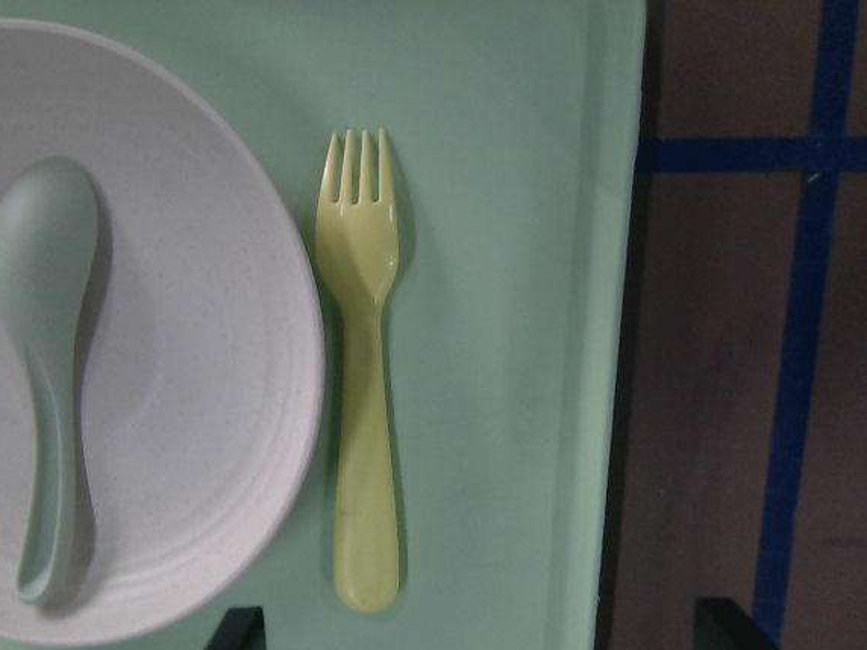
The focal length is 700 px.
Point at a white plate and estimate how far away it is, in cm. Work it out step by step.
Location: (202, 394)
Opposite edges: (128, 50), (128, 635)
Size in the image = 635 - 50 = 585 px
Real size ≈ 18.1 cm
Depth = focal length * real size / size in the image = 700 * 18.1 / 585 = 21.7 cm
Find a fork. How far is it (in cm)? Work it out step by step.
Location: (356, 238)
Opposite edges: (355, 135), (357, 609)
Size in the image = sqrt((357 - 355)^2 + (609 - 135)^2) = 474 px
Real size ≈ 15.5 cm
Depth = focal length * real size / size in the image = 700 * 15.5 / 474 = 22.9 cm
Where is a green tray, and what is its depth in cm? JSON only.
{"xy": [505, 99], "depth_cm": 21.0}
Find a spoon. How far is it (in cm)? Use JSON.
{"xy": [44, 226], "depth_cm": 21.9}
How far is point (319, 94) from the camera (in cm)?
21.8
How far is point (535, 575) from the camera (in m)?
0.23
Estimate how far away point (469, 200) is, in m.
0.22
